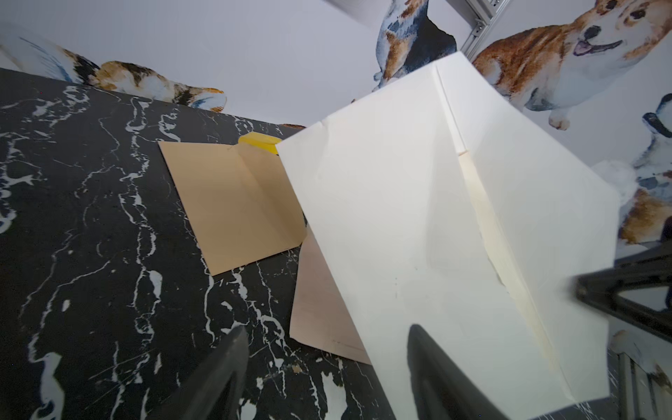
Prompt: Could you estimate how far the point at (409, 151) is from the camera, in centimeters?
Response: around 14.6 centimeters

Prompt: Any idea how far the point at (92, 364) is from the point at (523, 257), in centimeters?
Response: around 28.0 centimeters

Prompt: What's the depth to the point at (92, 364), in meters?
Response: around 0.155 meters

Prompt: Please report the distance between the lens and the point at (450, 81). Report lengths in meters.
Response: around 0.147 meters

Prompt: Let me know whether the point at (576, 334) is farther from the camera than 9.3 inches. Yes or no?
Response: no

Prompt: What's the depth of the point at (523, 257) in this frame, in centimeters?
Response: around 13.8 centimeters

